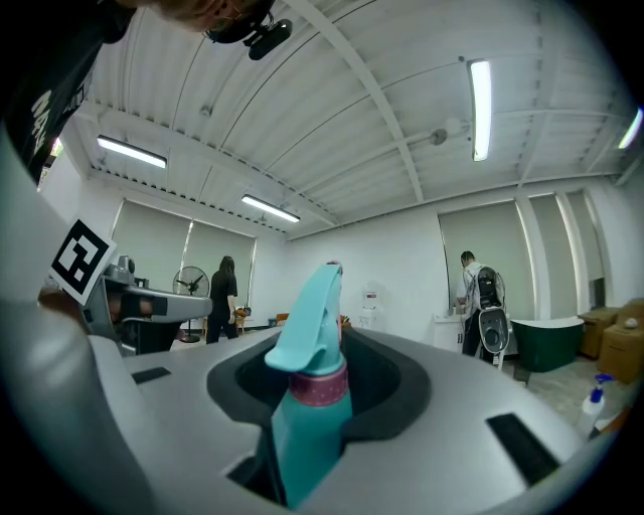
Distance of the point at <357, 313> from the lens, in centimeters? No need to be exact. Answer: 278
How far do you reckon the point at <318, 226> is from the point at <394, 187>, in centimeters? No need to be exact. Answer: 198
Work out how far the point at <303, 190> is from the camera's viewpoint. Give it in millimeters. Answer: 2375
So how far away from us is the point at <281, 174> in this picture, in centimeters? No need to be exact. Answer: 209
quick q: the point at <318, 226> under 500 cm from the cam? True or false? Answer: True
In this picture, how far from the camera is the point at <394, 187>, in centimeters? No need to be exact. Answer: 224
